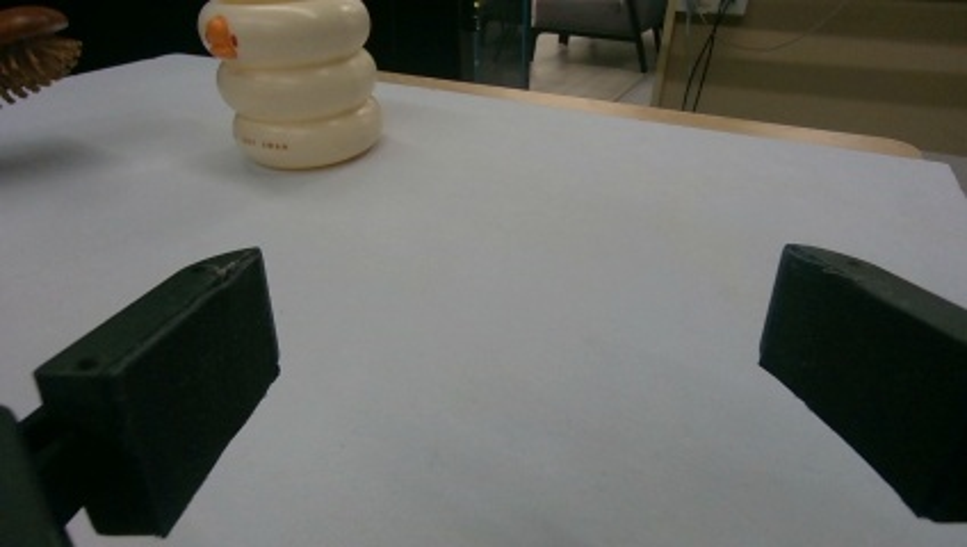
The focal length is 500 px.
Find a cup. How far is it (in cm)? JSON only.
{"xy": [297, 78], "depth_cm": 29.8}
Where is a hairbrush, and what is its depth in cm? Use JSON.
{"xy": [33, 46], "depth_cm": 30.9}
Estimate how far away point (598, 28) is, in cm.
318.7
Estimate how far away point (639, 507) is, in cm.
13.8
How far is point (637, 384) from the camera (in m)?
0.175
